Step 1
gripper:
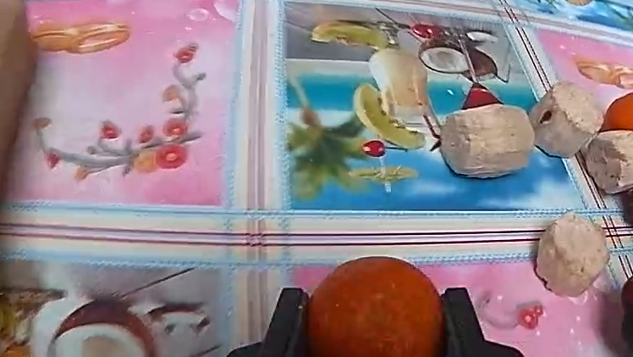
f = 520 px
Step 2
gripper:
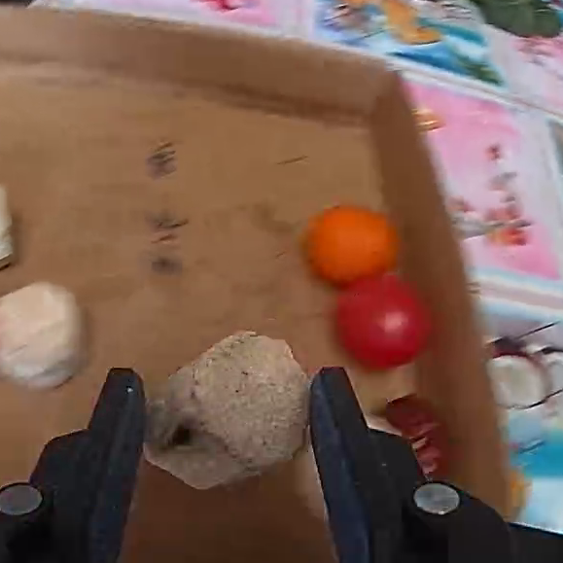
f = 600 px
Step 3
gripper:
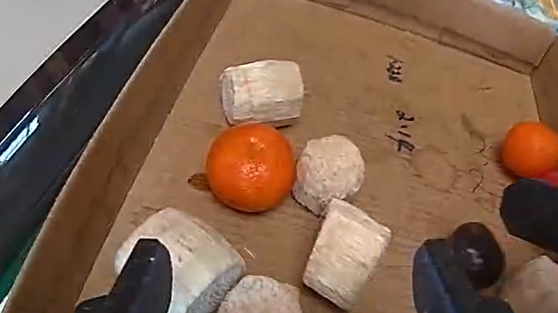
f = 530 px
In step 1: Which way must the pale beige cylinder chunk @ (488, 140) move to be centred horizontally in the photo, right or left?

left

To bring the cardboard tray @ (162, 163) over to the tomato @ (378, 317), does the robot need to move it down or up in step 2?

down

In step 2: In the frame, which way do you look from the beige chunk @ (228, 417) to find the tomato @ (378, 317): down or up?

up

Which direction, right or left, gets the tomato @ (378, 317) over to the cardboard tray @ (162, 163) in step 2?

left

